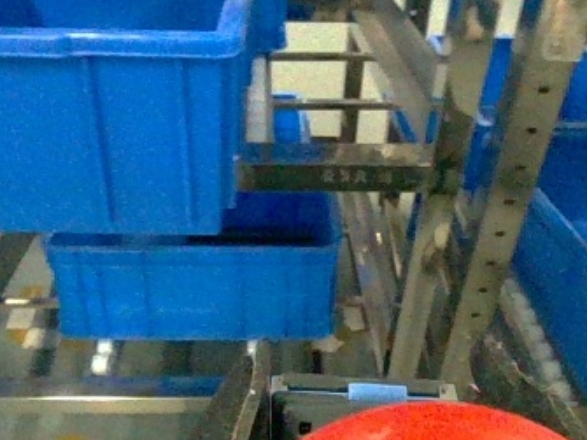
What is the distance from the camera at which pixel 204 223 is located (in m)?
0.578

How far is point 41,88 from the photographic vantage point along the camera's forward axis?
0.503 m

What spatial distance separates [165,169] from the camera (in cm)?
54.6

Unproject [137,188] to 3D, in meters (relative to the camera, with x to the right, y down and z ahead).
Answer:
(-0.122, -0.025, 0.556)

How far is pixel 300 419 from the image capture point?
92 millimetres

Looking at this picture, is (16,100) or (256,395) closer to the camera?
(256,395)

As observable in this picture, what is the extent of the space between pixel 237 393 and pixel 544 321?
3.226 feet

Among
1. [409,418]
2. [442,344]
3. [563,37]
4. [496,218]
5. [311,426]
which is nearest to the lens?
[409,418]

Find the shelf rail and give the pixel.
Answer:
(342, 169)

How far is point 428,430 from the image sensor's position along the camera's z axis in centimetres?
6.7

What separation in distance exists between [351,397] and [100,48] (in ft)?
1.411

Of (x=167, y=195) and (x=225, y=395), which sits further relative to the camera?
(x=167, y=195)

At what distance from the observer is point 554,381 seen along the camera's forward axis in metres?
0.929

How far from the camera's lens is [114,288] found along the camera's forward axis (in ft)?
3.322

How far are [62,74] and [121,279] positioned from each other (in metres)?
0.547

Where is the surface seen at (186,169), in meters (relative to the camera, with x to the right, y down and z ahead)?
(-0.082, -0.039, 0.544)

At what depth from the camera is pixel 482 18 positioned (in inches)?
24.94

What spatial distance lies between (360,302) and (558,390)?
37.7 centimetres
